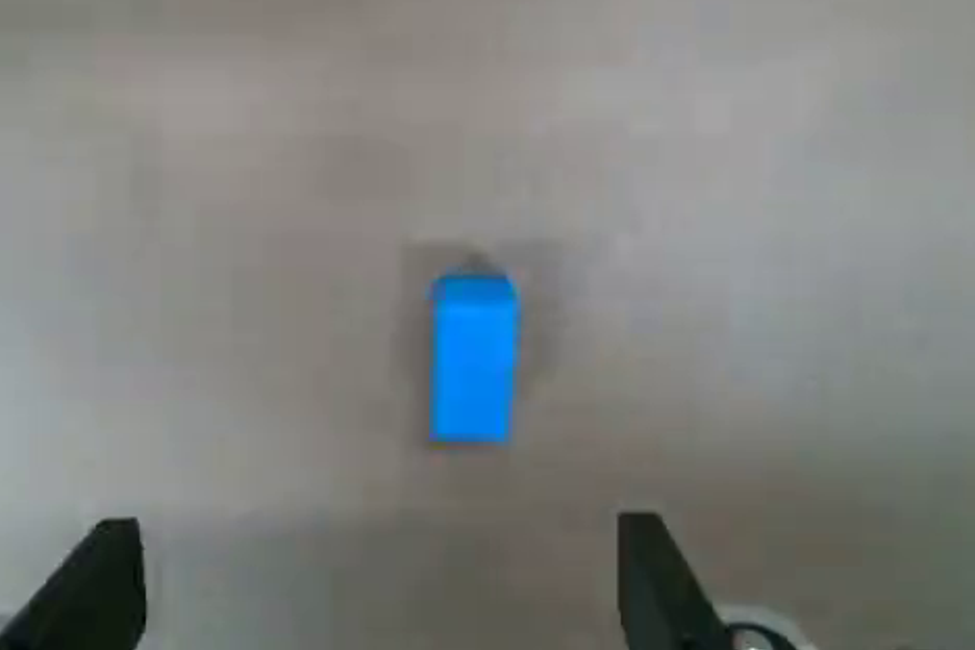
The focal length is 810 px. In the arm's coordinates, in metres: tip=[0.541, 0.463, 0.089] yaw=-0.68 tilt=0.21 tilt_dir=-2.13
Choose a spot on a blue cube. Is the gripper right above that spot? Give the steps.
Blue cube: at (473, 355)
Spot straight below the gripper: (395, 339)
Error right in the image ≈ 0.021 m
Error up in the image ≈ 0.006 m
Image right, in the arm's axes = (cos(yaw), sin(yaw)) = (cos(-0.68), sin(-0.68)) = (0.778, -0.629)
Image up, in the arm's axes = (-sin(yaw), cos(yaw)) = (0.629, 0.778)
Move = error right × image right + error up × image up = 0.021 × (0.778, -0.629) + 0.006 × (0.629, 0.778) = (0.020, -0.009) m
New position = tip + move = (0.541, 0.463) + (0.020, -0.009) = (0.561, 0.454) m
Distance to move = √(0.020² + (-0.009)²) = 0.022 m
Lined up (within 0.02 m)? 0.022 ≥ 0.02, so no
